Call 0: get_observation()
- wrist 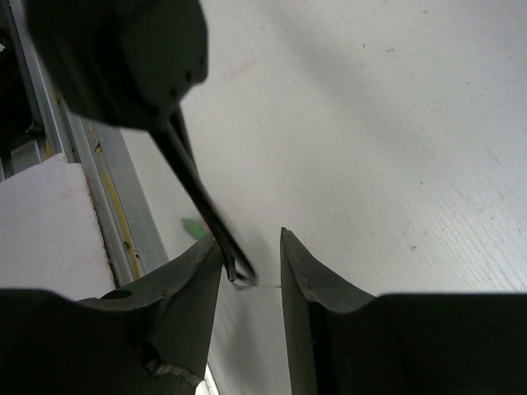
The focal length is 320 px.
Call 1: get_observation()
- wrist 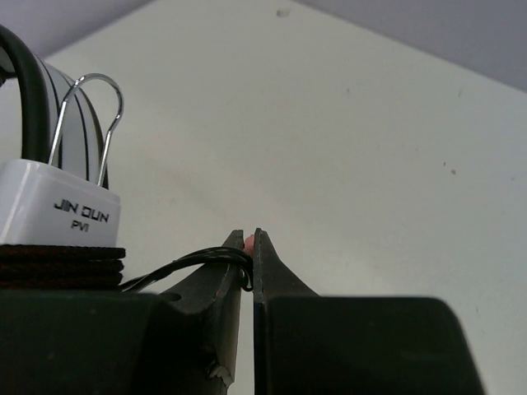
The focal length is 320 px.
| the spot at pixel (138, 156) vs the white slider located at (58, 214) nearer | the white slider located at (58, 214) |
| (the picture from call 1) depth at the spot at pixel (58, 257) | 11.4 centimeters |
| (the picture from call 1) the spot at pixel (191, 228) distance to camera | 40.4 centimeters |
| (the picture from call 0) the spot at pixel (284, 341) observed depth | 18.0 centimeters |
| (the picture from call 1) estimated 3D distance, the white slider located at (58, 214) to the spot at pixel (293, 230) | 30.1 centimeters |
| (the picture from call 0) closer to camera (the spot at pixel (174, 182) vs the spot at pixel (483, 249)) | the spot at pixel (483, 249) |
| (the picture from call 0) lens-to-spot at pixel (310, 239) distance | 19.6 centimeters |
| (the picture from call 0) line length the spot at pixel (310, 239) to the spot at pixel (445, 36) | 18.2 centimeters |
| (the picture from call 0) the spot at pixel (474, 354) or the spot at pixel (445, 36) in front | the spot at pixel (474, 354) |
